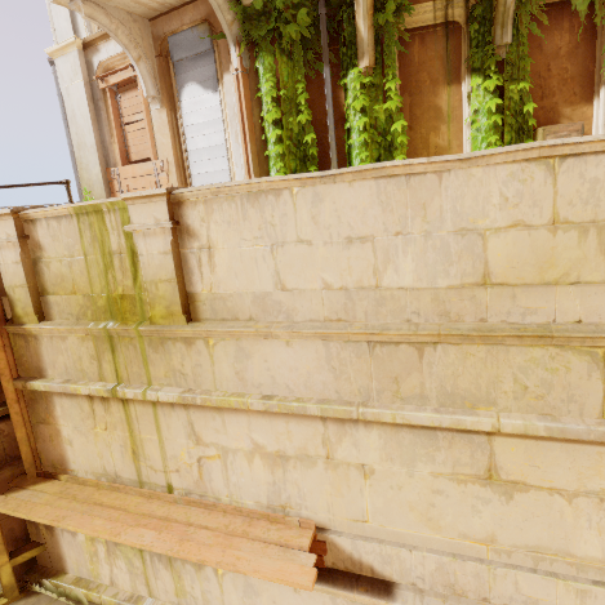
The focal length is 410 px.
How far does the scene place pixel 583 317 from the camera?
363cm

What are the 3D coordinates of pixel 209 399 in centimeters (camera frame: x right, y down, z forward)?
(-108, 110, 475)

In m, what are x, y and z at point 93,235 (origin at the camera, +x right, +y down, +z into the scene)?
(-2.59, -0.83, 4.92)

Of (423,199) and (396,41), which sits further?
(396,41)

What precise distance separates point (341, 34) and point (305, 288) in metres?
6.10

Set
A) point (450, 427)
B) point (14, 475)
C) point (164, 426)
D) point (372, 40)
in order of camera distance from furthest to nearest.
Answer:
1. point (372, 40)
2. point (14, 475)
3. point (164, 426)
4. point (450, 427)

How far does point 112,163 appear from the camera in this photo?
34.7 feet

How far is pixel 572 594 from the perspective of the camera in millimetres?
4161

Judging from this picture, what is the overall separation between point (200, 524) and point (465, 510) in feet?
9.79

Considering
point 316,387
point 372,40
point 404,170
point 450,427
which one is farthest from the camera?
point 372,40

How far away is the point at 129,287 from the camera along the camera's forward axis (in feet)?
16.3

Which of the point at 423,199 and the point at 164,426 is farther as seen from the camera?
the point at 164,426

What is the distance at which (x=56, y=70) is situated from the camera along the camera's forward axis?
10.5 metres

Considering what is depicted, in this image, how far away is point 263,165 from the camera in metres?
8.42

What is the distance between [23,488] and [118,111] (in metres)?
8.81

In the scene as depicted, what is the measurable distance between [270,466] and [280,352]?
1463 mm

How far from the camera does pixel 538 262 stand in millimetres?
3594

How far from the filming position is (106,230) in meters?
4.84

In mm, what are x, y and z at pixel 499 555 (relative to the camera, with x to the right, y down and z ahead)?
(1948, 2507, 4355)

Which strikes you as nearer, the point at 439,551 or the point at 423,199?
the point at 423,199

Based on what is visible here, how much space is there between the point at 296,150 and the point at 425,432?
603 centimetres

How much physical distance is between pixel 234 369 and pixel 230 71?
6.66 m

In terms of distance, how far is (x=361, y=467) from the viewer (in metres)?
4.55
